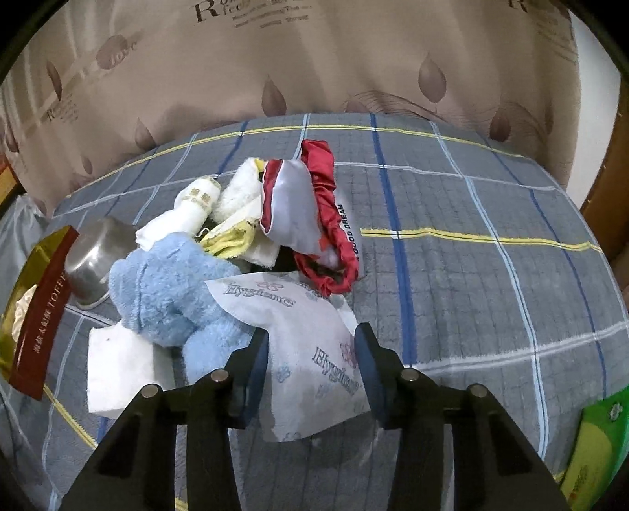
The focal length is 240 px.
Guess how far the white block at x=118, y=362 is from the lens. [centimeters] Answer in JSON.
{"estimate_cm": 11}
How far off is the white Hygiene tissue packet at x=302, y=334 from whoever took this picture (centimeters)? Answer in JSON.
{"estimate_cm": 10}
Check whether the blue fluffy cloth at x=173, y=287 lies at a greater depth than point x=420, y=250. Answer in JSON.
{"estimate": false}
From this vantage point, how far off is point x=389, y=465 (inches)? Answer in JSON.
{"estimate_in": 4}
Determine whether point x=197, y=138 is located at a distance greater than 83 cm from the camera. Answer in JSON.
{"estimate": false}
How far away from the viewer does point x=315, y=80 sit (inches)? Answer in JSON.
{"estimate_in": 12}
